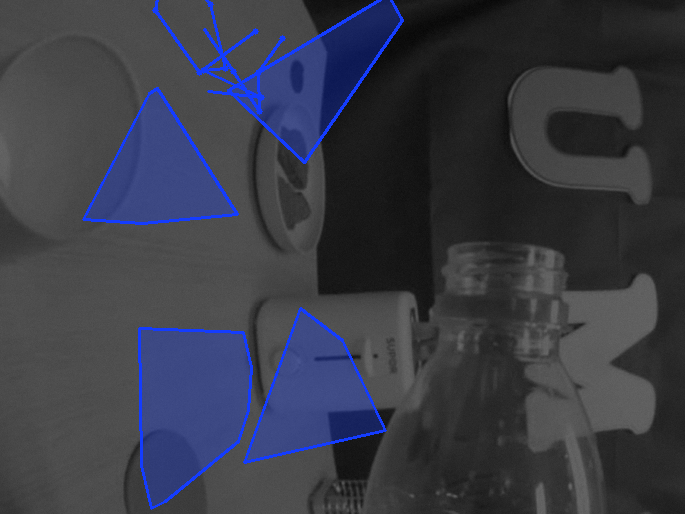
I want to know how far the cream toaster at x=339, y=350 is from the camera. Maybe 0.433 metres.
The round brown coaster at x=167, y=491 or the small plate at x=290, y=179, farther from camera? Looks like the small plate.
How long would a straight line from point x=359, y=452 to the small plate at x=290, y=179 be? That's roughly 0.537 metres.
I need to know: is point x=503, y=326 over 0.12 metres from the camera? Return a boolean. False
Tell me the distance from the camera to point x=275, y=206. About 0.530 metres.
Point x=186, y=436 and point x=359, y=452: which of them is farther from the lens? Point x=359, y=452 is deeper.
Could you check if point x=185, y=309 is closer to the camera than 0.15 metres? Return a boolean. False
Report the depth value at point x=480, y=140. Close to 0.823 metres.
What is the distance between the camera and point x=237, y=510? Roughly 0.357 metres from the viewpoint.
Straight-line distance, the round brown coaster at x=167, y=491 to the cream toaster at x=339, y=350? Around 0.217 metres.
